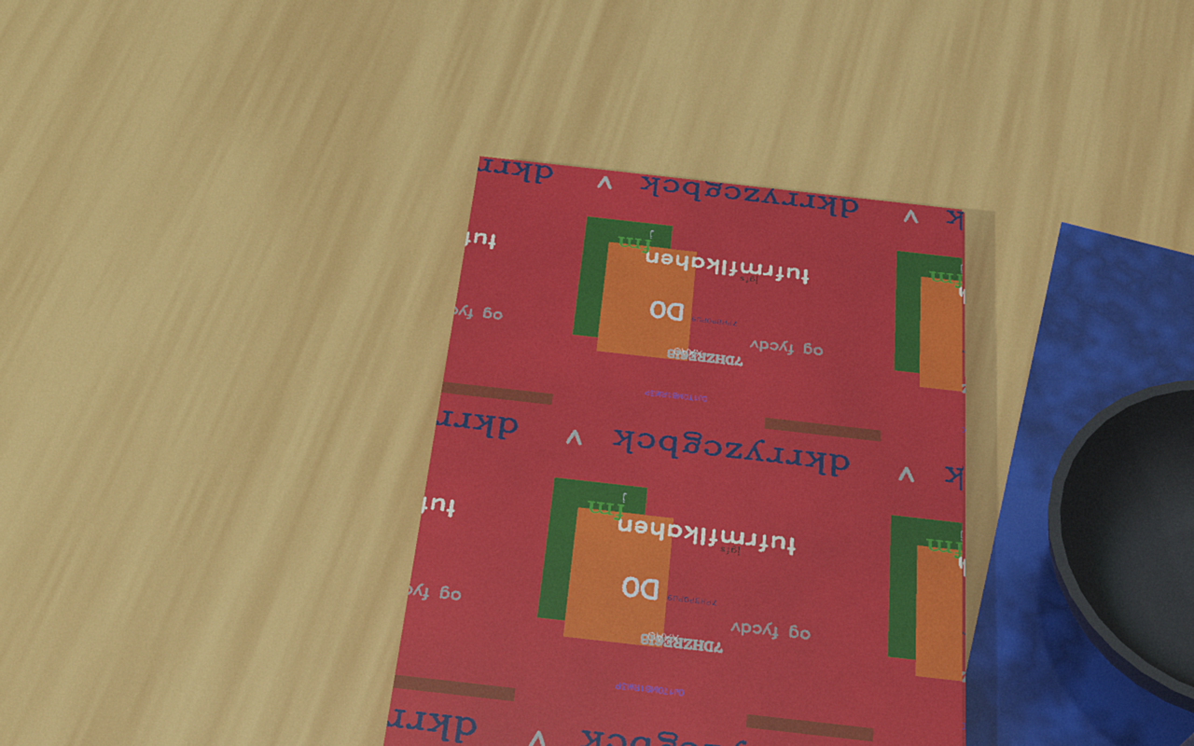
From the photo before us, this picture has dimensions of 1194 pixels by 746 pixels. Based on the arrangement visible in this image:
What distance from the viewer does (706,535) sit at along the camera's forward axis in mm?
578

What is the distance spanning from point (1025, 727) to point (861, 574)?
0.183 ft

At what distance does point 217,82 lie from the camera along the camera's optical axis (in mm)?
670

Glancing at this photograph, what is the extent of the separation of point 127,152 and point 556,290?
0.14m

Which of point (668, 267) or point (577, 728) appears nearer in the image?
point (577, 728)

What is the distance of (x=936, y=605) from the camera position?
571 mm

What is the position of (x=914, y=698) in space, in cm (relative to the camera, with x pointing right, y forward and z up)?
(7.8, 55.5, -8.0)

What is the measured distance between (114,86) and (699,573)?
0.777ft

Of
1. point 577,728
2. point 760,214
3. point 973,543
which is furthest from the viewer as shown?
point 760,214

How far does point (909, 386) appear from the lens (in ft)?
2.00

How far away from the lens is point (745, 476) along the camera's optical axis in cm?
59.0

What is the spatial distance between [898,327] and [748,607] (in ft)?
0.33

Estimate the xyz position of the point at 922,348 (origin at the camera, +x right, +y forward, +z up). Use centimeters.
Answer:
(8.9, 61.7, 0.7)

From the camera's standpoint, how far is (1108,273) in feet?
2.12

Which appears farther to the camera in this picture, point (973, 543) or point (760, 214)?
point (760, 214)

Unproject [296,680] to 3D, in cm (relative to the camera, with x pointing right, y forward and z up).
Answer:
(-7.5, 55.9, -7.6)

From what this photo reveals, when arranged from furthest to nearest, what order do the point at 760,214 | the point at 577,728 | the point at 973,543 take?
the point at 760,214 > the point at 973,543 > the point at 577,728

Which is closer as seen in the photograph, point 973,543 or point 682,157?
point 973,543

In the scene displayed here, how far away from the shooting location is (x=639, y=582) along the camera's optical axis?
1.868 feet

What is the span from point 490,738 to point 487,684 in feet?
0.05

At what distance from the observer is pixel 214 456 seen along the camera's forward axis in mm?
595

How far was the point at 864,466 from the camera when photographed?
594mm

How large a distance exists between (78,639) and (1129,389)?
29.1 cm
